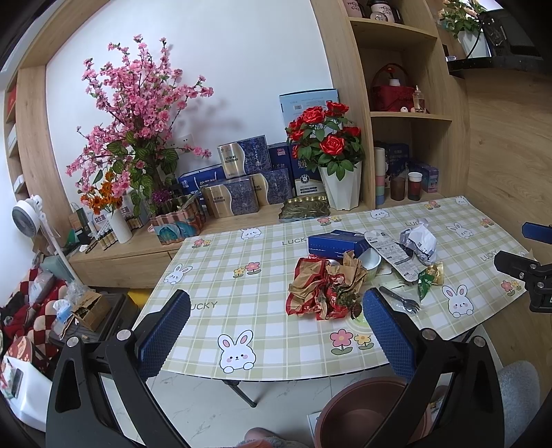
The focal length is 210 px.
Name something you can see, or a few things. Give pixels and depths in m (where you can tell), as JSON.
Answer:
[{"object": "fan", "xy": [27, 216]}, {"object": "plastic spoon-fork", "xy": [402, 299], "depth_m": 0.359}, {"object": "green-gold wrapper", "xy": [428, 279], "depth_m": 0.363}, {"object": "blue box", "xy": [336, 243], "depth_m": 0.439}, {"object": "brown bin", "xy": [373, 410]}]

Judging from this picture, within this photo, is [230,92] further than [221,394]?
Yes

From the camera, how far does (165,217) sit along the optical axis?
81.9cm

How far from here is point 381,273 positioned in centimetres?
45.3

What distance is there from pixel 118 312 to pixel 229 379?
34.42 inches

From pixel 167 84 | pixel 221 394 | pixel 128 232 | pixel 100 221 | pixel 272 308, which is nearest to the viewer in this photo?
pixel 272 308

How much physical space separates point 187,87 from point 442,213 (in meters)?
1.185

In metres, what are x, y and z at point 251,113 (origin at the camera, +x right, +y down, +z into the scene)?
(-0.115, -0.580, 0.952)

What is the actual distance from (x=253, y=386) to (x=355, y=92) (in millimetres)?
1203

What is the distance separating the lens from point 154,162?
0.937 m

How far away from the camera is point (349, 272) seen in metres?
0.351

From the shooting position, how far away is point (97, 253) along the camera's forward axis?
99.9cm

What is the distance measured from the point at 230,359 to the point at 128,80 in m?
1.123

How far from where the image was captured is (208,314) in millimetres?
450

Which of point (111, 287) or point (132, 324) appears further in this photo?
point (111, 287)

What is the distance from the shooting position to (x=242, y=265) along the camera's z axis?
1.954ft

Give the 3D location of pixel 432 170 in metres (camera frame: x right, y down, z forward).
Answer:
(0.736, -0.273, 0.764)

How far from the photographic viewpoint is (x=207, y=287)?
1.766ft
